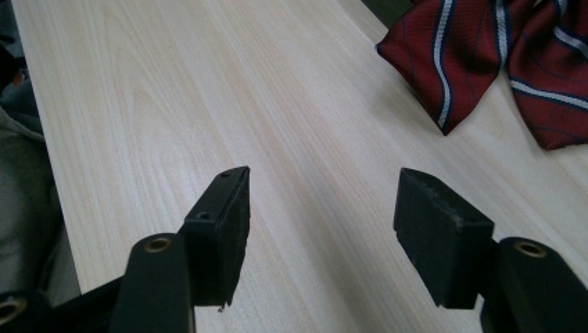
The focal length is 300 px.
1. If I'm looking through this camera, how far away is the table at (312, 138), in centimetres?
17.3 cm.
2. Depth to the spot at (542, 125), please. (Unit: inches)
6.0 in.
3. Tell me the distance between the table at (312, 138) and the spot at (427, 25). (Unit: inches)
3.2 in.
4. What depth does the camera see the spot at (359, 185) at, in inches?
6.3 in.
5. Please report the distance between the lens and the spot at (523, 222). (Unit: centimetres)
14.4 cm.
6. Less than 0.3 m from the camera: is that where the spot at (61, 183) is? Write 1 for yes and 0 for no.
1
